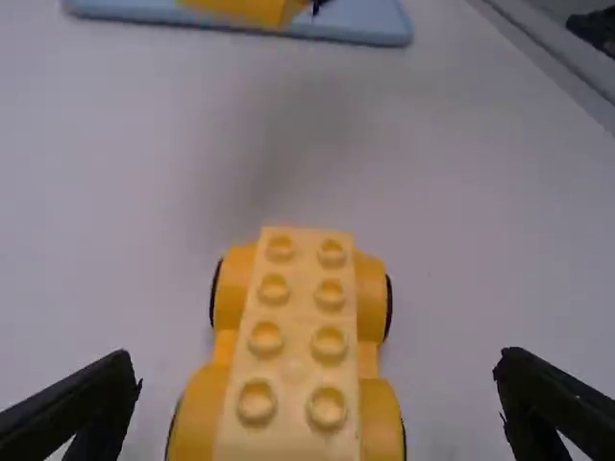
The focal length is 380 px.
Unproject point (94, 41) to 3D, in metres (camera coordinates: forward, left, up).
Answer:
(0.338, 0.201, 0.175)

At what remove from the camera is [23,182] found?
19.0 cm

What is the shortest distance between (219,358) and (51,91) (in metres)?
0.26

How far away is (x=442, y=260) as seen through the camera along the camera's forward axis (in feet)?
0.58

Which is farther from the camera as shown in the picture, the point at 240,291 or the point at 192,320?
the point at 192,320

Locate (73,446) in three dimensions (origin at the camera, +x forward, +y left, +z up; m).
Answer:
(0.080, 0.052, -0.046)

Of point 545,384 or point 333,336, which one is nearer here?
point 545,384

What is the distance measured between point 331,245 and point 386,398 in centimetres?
5.0

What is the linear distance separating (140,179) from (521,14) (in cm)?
48.8

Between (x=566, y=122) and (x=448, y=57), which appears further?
(x=448, y=57)

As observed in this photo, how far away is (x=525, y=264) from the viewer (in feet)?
0.59

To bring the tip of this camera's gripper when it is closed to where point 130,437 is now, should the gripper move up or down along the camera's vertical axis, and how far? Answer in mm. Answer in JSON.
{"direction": "down", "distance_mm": 27}

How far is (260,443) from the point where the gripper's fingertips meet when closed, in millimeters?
22

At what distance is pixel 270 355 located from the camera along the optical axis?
0.09m

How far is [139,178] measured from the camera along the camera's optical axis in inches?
7.92

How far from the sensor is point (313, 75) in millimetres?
325

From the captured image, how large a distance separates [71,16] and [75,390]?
1.468 ft

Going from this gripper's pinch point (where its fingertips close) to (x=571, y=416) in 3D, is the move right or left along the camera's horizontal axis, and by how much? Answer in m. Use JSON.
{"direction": "right", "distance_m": 0.046}

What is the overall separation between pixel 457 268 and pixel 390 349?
5.7 centimetres

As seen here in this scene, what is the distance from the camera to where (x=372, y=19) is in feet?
1.34

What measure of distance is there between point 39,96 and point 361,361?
11.14 inches

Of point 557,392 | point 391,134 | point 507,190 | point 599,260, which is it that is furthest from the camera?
point 391,134

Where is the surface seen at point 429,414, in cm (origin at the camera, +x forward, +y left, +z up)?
(12.5, -3.8, -6.0)

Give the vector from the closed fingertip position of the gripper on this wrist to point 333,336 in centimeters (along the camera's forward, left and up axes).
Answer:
(0.5, -0.4, 0.7)

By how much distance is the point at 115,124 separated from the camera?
0.783 feet

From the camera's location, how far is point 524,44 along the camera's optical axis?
42.8 cm

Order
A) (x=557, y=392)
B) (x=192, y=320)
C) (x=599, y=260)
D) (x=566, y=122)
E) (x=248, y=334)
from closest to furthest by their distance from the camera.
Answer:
(x=557, y=392) < (x=248, y=334) < (x=192, y=320) < (x=599, y=260) < (x=566, y=122)
